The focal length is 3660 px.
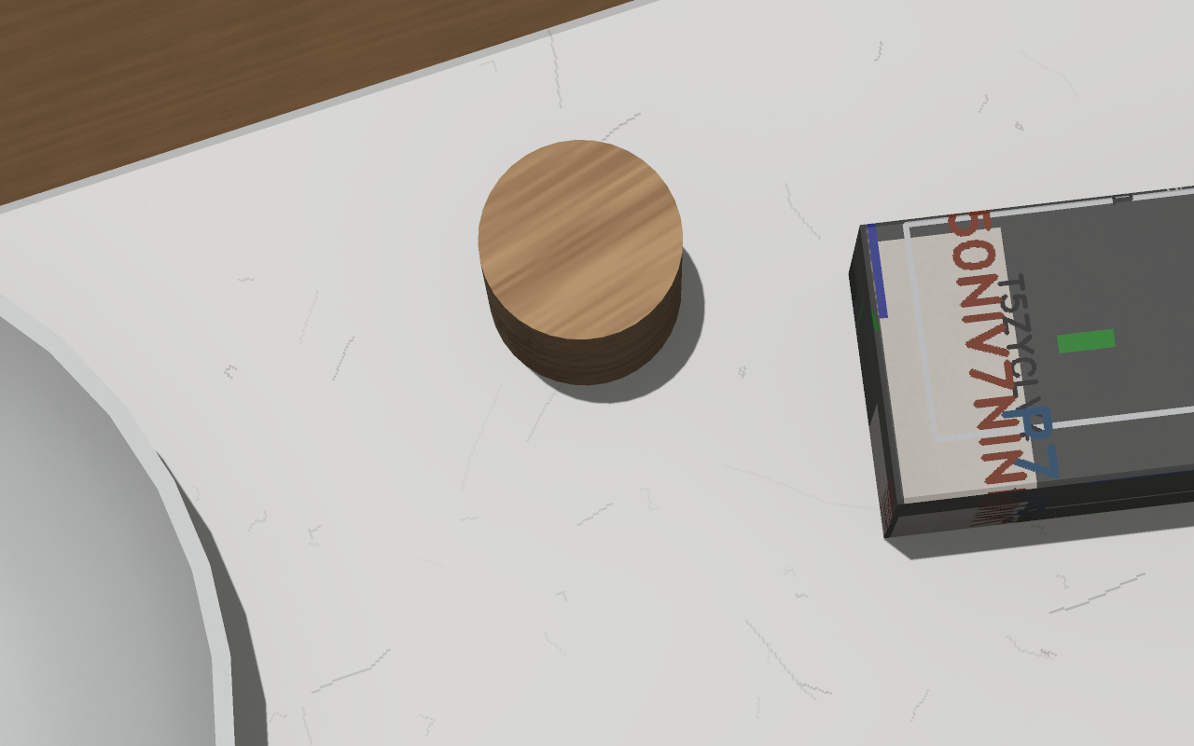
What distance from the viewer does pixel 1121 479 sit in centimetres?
58.1

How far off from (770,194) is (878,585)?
7.0cm

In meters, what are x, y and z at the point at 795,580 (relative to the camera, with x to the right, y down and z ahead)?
(0.033, 0.035, 0.614)

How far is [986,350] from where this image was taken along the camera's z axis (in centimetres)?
58.3

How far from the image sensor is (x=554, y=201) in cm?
58.8

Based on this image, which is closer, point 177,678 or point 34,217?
point 177,678

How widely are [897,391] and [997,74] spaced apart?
0.076 meters

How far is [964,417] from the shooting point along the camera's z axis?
581mm

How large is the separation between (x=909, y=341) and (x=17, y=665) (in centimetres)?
15.7

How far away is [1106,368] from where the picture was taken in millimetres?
582

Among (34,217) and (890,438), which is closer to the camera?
(890,438)

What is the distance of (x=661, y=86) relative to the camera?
63.1 cm

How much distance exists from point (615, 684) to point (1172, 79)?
141 mm

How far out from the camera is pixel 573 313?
58.4 cm

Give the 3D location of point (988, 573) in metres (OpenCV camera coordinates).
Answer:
(0.066, 0.034, 0.614)

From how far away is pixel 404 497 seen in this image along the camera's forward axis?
61.8 centimetres

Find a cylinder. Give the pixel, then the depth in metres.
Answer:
[582, 261], 0.586 metres
